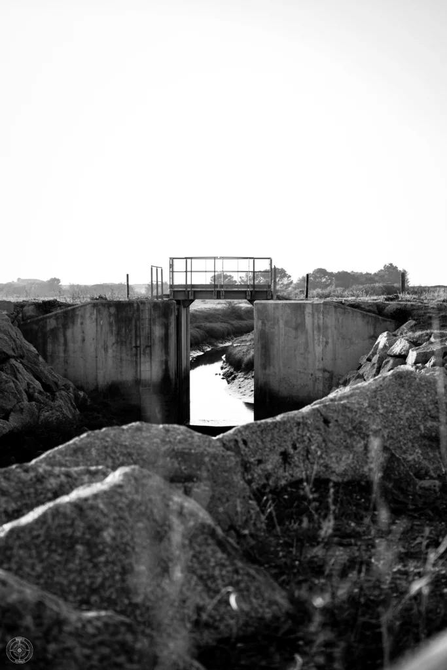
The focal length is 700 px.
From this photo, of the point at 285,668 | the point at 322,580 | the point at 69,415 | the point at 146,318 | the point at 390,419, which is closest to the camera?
the point at 285,668

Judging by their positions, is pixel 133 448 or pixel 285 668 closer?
pixel 285 668

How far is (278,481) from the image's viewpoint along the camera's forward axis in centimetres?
647

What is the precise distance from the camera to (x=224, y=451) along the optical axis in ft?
20.7

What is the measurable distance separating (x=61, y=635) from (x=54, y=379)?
49.8 feet

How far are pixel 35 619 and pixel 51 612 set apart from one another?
3.4 inches

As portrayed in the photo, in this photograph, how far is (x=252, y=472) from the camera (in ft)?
21.0

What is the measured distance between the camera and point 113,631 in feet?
11.9

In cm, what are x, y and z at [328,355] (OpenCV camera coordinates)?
(286, 56, 1911)

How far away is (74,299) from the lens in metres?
24.0

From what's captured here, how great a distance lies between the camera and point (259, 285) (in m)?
22.3

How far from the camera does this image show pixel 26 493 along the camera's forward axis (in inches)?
197

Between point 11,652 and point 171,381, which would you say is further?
point 171,381

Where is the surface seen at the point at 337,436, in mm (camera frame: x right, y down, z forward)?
(1119, 1000, 6918)

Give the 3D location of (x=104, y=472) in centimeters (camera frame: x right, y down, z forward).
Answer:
(-92, 106, 543)

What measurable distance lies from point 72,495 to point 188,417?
56.8 feet

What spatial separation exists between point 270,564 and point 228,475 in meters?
1.02

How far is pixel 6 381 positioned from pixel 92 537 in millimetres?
11718

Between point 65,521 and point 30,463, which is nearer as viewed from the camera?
point 65,521

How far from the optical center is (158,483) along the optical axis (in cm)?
503

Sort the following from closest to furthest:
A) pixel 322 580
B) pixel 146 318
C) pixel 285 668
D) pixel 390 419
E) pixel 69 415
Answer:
pixel 285 668 → pixel 322 580 → pixel 390 419 → pixel 69 415 → pixel 146 318

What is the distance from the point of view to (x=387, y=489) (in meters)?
6.68

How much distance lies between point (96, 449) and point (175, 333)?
1445cm
